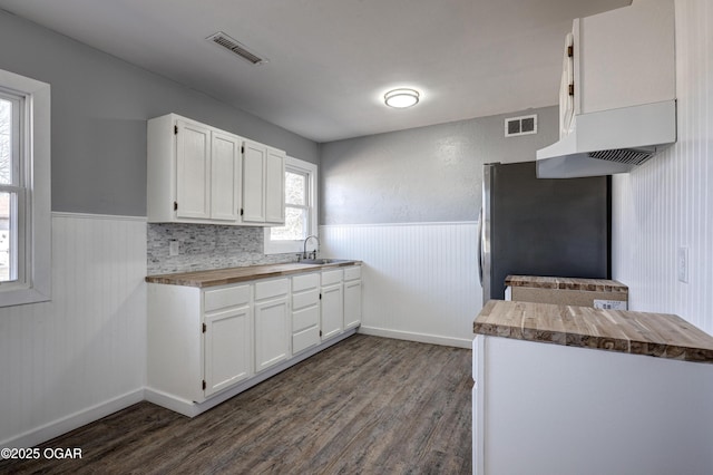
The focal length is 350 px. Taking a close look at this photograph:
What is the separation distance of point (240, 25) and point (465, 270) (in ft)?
9.74

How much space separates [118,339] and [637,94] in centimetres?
324

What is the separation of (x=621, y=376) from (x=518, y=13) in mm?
1994

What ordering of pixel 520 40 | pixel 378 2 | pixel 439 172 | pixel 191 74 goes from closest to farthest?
pixel 378 2 < pixel 520 40 < pixel 191 74 < pixel 439 172

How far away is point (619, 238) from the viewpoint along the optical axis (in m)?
2.04

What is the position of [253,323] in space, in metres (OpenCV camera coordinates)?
(-0.81, 0.68, 2.72)

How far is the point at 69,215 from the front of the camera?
2193mm

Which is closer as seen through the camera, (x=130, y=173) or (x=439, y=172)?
(x=130, y=173)

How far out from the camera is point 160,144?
8.36ft

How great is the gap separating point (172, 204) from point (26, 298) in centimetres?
96

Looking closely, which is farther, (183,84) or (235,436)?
(183,84)

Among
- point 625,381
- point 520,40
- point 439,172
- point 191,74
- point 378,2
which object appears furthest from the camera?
point 439,172

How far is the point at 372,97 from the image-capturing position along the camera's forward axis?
319 centimetres

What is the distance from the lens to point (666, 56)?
1290mm

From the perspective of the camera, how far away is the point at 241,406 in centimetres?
247

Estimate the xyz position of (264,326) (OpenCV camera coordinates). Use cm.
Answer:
(-75, 72, 283)

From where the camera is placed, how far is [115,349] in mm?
2416

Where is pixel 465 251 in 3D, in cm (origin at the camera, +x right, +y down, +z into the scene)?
(117, 15, 372)

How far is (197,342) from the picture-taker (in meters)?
2.31

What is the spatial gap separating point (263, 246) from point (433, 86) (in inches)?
91.1

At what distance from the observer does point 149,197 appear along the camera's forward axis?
2.62 m

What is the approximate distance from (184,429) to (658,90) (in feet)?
9.71
